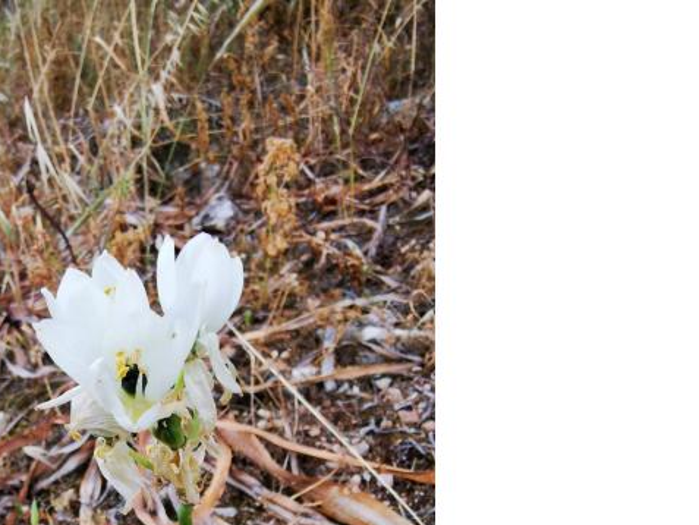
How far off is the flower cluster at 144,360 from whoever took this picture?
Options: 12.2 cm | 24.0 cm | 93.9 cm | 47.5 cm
47.5 cm
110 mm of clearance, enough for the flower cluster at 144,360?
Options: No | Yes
Yes
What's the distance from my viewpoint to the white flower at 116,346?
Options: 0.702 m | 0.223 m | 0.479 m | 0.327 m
0.479 m
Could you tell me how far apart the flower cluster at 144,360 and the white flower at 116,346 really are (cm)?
1.1 cm
